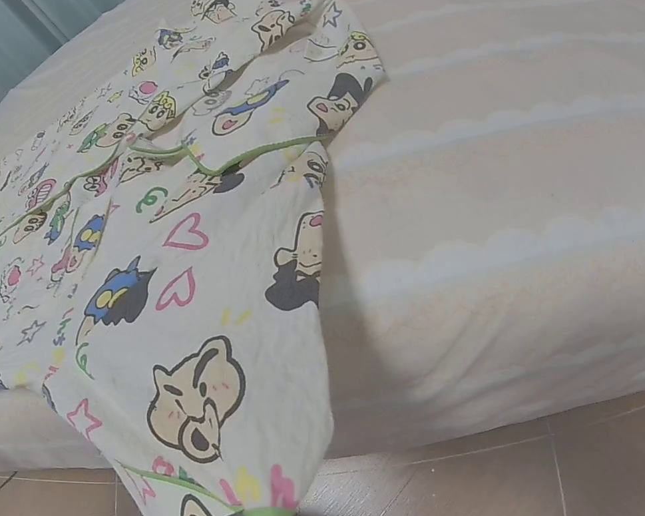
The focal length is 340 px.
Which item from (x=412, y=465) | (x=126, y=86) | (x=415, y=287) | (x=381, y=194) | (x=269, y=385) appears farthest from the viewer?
(x=412, y=465)

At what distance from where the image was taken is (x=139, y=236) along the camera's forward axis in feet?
0.58

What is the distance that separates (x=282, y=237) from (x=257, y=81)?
0.603 feet

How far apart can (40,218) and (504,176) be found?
36.9 centimetres

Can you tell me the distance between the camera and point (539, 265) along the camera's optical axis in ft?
0.48

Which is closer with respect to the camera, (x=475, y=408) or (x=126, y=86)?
(x=475, y=408)

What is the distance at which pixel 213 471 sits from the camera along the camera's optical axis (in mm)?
82

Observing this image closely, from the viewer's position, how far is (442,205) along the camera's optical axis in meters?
0.17

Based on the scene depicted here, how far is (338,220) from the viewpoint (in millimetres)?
177

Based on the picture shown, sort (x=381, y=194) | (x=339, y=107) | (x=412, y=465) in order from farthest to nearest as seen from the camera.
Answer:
(x=412, y=465) → (x=339, y=107) → (x=381, y=194)

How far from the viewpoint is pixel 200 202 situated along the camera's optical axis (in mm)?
171

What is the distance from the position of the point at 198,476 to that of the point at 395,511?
47.6 centimetres

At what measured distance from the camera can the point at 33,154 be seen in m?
0.42

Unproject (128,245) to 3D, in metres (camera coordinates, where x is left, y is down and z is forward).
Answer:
(0.107, -0.011, 0.175)

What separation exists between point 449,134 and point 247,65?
0.20m

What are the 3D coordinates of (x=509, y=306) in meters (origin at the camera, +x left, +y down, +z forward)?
(-0.085, 0.019, 0.150)

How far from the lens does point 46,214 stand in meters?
0.26

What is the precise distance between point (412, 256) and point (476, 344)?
51mm

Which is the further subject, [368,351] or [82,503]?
[82,503]

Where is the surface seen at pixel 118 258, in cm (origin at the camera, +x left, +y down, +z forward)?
(11.1, -0.4, 17.0)

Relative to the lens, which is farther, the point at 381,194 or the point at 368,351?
the point at 381,194

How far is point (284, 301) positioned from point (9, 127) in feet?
3.25

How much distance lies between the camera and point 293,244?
0.13m
